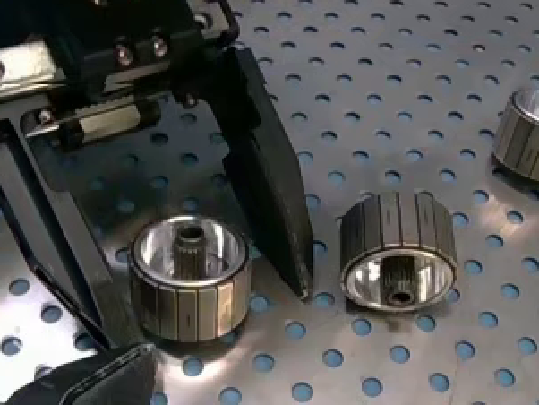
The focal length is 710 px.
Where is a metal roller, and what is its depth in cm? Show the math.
Pixel: (396, 237)
Endpoints: (341, 252), (453, 252)
Apparent size = 453 − 341 = 112 px
Real size ≈ 3.3 cm
Distance from the camera = focal length × real size / apparent size = 710 × 3.3 / 112 = 20.9 cm
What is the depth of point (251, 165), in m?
0.220
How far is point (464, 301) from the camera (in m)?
0.235
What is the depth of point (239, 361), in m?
0.214
